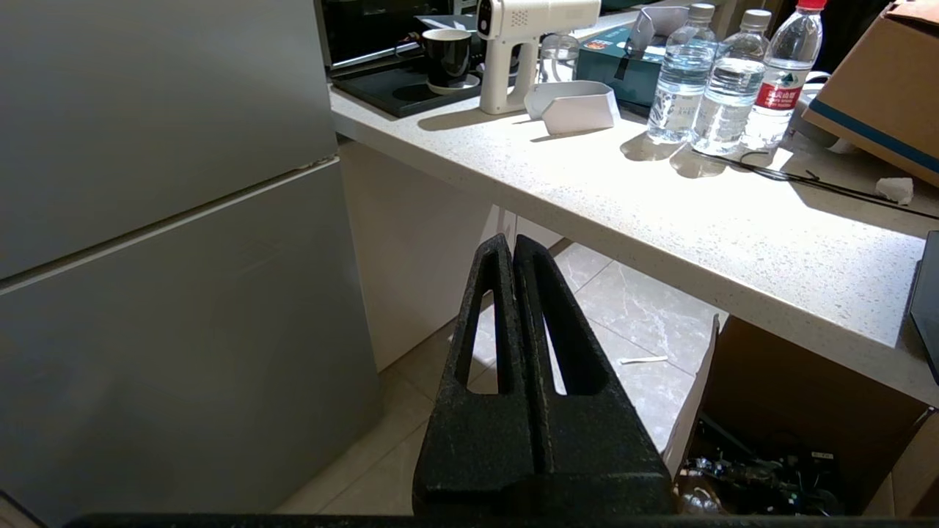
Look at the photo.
The estimated width of the small white holder at (575,105) is 0.138 m.
